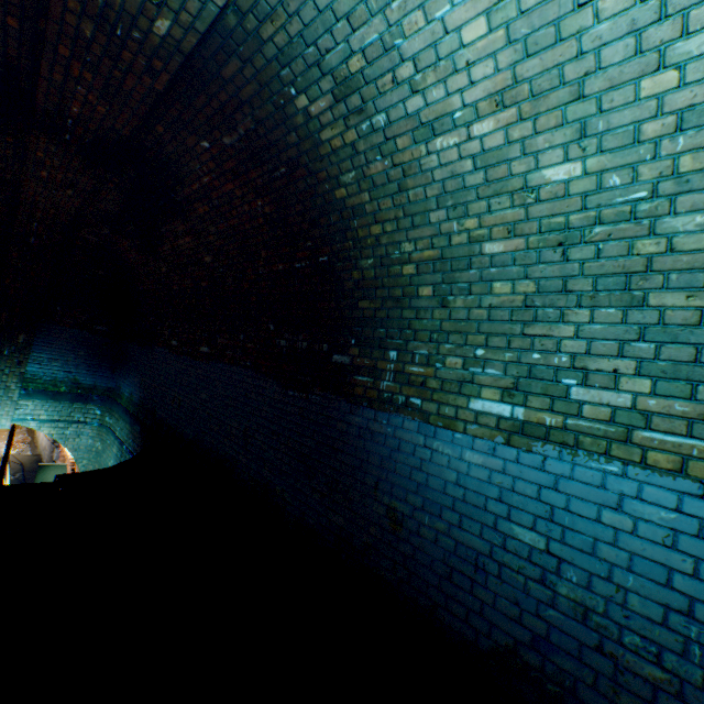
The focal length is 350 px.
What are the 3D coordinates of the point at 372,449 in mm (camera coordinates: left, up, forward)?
(-182, -869, 3143)

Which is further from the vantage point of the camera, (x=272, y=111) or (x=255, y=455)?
(x=255, y=455)

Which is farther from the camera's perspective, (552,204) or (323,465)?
(323,465)

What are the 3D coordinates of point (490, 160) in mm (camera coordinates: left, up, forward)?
(-884, 1229, 2254)

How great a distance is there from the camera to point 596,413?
6.66 ft

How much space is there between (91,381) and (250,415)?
7.47 metres

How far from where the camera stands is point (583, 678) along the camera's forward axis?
6.18 ft

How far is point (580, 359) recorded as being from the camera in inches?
83.2

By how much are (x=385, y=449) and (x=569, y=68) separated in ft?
8.96

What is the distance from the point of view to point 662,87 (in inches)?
64.2

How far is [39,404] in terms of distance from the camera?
8828mm

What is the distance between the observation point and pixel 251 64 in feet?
9.02

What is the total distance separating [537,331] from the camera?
2.29 meters

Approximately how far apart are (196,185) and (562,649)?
5.59 meters

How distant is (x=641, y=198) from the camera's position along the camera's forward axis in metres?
1.83

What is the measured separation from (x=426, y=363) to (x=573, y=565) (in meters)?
1.57

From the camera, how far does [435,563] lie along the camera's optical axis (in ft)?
8.41

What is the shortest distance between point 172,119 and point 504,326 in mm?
3918

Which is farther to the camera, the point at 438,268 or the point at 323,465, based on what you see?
the point at 323,465

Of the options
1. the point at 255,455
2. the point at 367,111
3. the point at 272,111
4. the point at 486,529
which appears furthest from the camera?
the point at 255,455

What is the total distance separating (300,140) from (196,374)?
4.37 m

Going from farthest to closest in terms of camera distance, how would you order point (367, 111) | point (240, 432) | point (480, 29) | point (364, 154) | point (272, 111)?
point (240, 432)
point (272, 111)
point (364, 154)
point (367, 111)
point (480, 29)

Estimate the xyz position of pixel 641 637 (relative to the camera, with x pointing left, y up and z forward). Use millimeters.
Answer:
(-1449, -1427, 1760)
